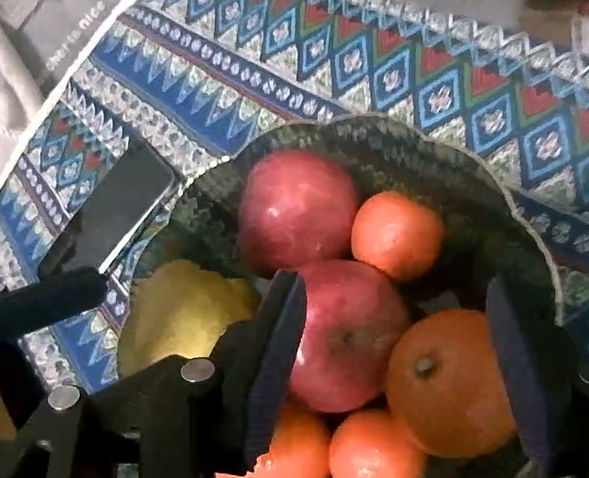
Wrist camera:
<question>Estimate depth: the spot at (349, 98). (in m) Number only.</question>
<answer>0.301</answer>
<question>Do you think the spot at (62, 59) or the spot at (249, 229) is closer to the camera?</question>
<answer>spot at (249, 229)</answer>
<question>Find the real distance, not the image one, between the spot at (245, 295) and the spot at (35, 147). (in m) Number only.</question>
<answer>0.370</answer>
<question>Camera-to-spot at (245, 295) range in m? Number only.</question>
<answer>0.198</answer>
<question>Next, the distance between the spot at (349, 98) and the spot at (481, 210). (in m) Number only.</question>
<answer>0.123</answer>
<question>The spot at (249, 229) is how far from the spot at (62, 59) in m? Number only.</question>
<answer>0.394</answer>
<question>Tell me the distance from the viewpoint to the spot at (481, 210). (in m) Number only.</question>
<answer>0.231</answer>
